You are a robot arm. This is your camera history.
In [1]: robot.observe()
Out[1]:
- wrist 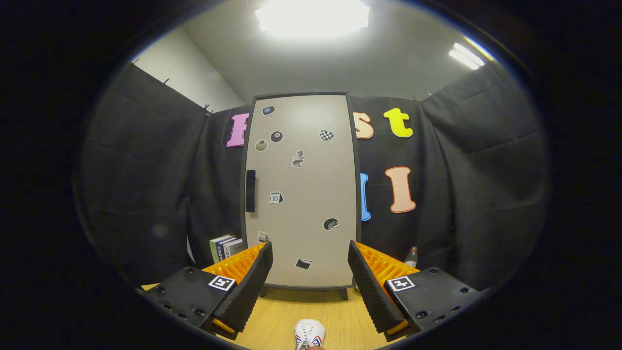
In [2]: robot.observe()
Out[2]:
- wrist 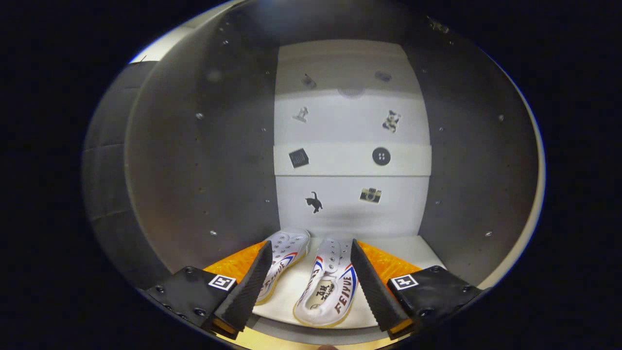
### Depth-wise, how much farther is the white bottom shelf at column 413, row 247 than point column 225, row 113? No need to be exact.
around 3 inches

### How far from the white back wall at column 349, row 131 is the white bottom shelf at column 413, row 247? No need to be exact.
around 12 inches

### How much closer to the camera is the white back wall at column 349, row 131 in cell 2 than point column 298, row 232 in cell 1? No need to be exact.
6 inches

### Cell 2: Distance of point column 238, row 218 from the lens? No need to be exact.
around 8 inches

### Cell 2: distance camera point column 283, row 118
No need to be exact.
around 13 inches

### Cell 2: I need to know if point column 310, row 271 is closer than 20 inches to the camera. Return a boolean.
true

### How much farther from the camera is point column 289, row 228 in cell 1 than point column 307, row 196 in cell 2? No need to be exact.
5 inches

